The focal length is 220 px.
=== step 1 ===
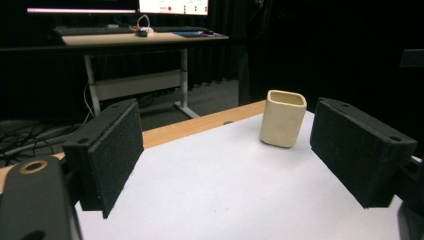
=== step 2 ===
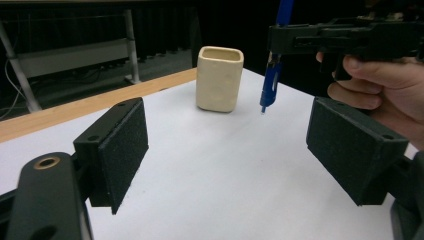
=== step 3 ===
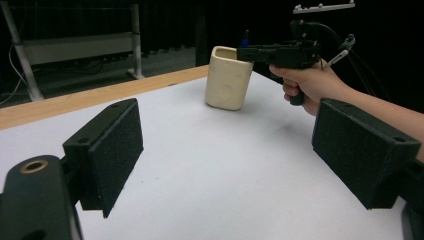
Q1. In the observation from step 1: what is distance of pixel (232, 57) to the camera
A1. 2.667m

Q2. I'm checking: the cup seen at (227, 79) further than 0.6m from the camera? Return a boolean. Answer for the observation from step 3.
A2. false

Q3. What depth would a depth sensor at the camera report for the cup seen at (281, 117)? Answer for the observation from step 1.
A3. 0.455m

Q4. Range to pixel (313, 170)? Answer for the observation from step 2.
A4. 0.316m

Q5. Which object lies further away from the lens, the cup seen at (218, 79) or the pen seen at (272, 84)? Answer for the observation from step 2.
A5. the cup

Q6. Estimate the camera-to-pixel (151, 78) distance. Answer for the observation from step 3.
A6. 0.567m

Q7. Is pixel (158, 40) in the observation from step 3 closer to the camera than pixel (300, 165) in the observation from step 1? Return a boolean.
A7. false

